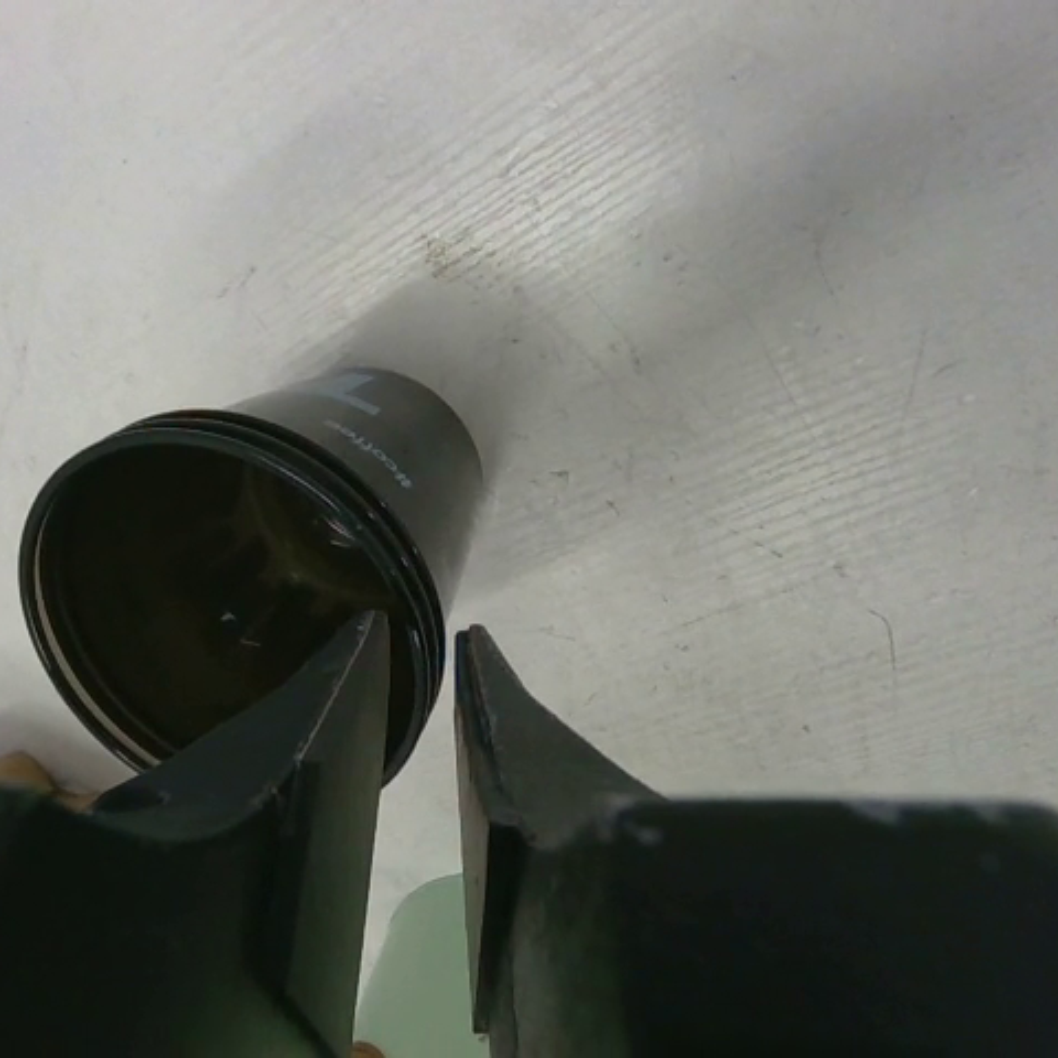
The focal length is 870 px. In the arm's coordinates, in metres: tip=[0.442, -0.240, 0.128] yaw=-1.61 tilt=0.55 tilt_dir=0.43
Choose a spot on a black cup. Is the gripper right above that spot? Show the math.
Black cup: at (203, 545)
Going straight down, the gripper lands at: (441, 603)
Error right in the image ≈ -0.074 m
Error up in the image ≈ -0.014 m (as if seen from straight overhead; perspective puts the point's pixel above the landing spot)
Image right, in the arm's axes = (cos(yaw), sin(yaw)) = (cos(-1.61), sin(-1.61)) = (-0.039, -0.999)
Image up, in the arm's axes = (-sin(yaw), cos(yaw)) = (0.999, -0.039)
Move = error right × image right + error up × image up = -0.074 × (-0.039, -0.999) + (-0.014) × (0.999, -0.039) = (-0.011, 0.074) m
Target = tip + move = (0.442, -0.240) + (-0.011, 0.074) = (0.431, -0.166) m
Length of the move = √((-0.011)² + 0.074²) = 0.075 m
Lined up (within 0.02 m)? 0.075 ≥ 0.02, so no
